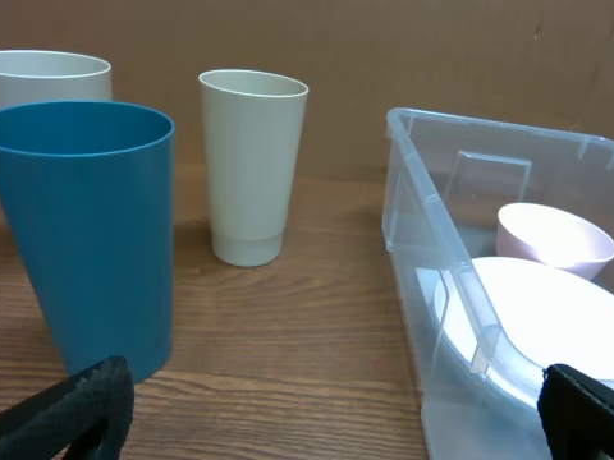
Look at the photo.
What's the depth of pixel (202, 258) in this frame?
41.1 centimeters.
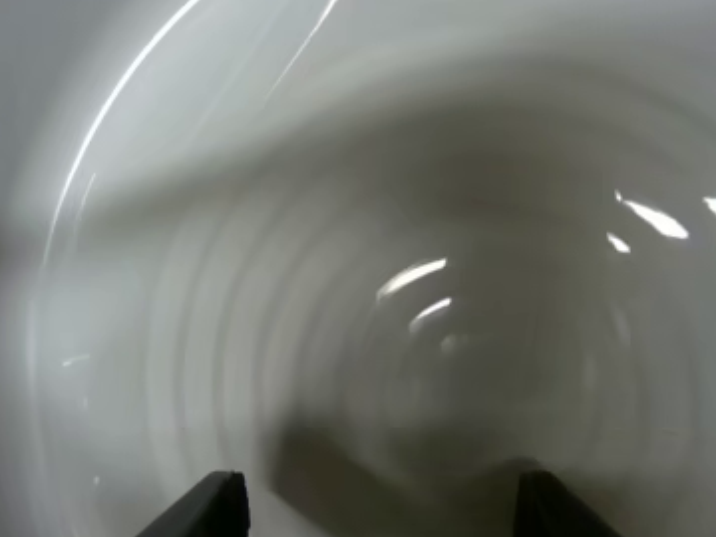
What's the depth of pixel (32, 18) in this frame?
10.6 centimeters.
